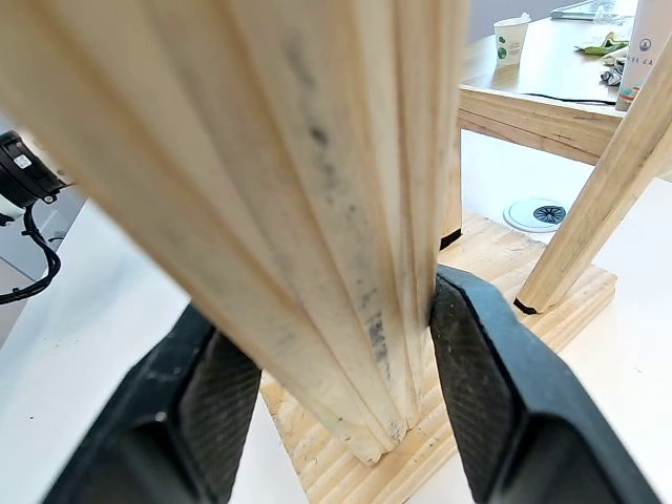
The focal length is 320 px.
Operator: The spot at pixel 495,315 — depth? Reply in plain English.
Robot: Along the camera's viewing axis, the spot at pixel 495,315 is 6.5 centimeters out.
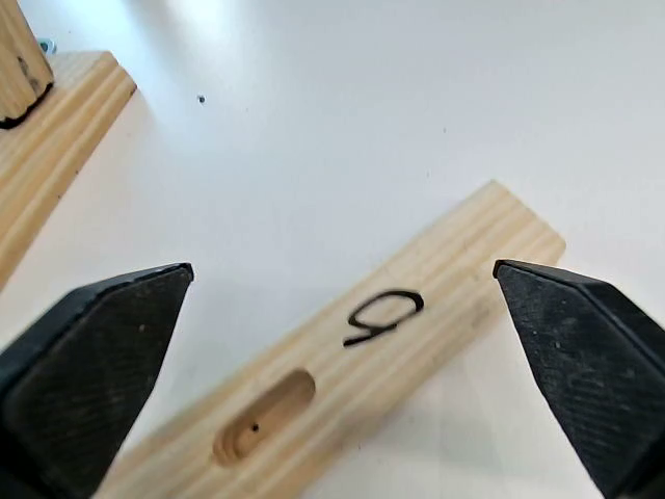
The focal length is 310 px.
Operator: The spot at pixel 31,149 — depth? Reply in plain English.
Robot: Along the camera's viewing axis, the spot at pixel 31,149 is 16.8 centimeters out.
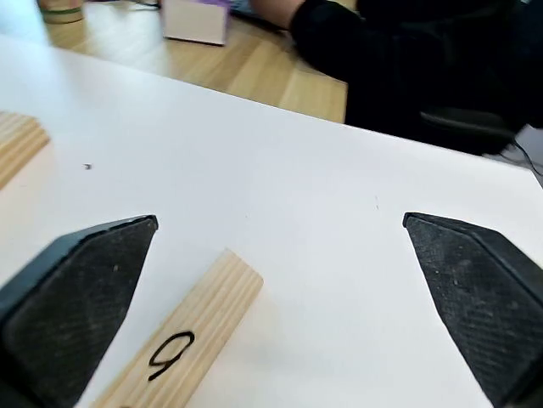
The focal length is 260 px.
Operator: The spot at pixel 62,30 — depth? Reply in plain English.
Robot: Along the camera's viewing axis, the spot at pixel 62,30 is 40.0 centimeters out.
